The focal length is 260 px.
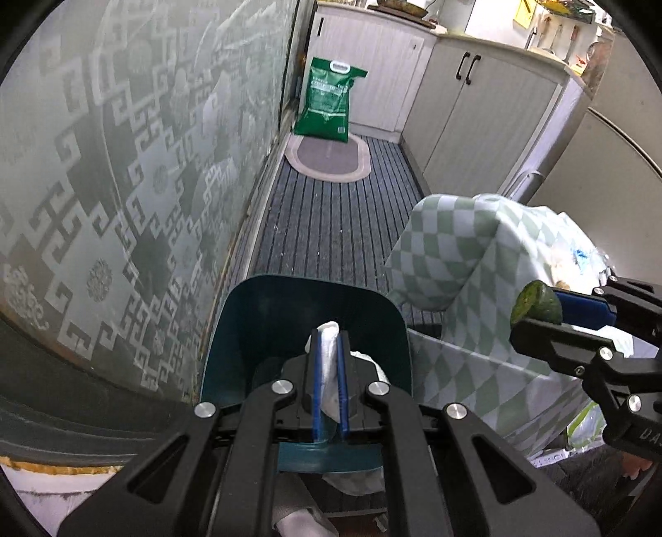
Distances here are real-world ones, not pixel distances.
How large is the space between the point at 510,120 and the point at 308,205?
26.82 inches

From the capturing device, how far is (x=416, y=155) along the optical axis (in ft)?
3.45

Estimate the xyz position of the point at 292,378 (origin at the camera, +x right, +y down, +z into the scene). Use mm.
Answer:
(-14, 39, 89)

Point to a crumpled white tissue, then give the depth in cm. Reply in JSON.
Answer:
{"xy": [329, 372], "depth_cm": 10.5}

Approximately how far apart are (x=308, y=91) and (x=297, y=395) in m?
1.27

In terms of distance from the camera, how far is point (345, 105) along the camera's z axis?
3.359ft

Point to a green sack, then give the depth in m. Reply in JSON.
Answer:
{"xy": [331, 103], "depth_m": 1.004}

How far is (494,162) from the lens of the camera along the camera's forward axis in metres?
0.54

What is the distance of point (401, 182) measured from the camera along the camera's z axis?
1.02m

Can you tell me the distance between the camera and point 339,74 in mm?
933

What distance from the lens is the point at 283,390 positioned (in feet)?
0.25

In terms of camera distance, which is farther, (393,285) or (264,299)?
(393,285)

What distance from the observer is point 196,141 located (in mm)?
236

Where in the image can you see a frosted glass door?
[103, 165]

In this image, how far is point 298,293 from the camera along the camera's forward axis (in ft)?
1.08

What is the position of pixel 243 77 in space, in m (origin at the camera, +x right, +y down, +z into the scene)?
(-0.141, -0.324, 0.307)

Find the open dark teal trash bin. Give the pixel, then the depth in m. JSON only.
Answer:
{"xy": [265, 314], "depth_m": 0.357}

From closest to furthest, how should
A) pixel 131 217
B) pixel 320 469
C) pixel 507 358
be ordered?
pixel 131 217 → pixel 507 358 → pixel 320 469

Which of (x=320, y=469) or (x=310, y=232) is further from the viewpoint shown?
(x=310, y=232)

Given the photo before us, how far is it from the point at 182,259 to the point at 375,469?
12.32 inches

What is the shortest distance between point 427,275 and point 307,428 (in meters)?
0.28
